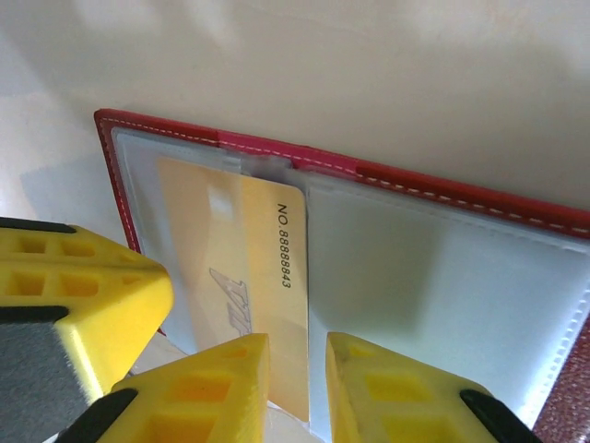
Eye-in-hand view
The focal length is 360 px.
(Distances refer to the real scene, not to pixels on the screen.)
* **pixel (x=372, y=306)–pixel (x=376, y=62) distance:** 5.7 centimeters
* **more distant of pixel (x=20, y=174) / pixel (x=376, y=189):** Pixel (x=20, y=174)
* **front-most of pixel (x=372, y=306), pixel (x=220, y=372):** Pixel (x=220, y=372)
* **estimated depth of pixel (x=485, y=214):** 6.8 centimeters
